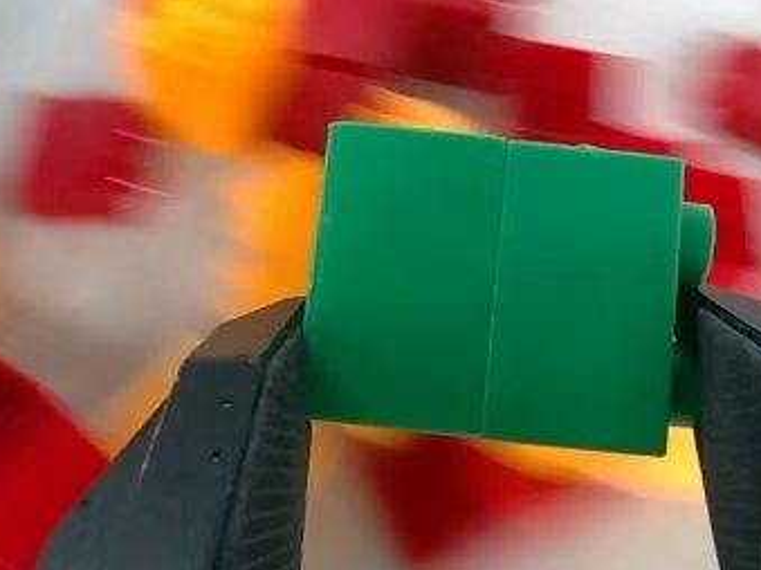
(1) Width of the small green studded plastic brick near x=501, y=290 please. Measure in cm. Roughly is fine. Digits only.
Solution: 4
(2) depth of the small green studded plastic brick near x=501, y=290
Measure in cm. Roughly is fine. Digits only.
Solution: 9
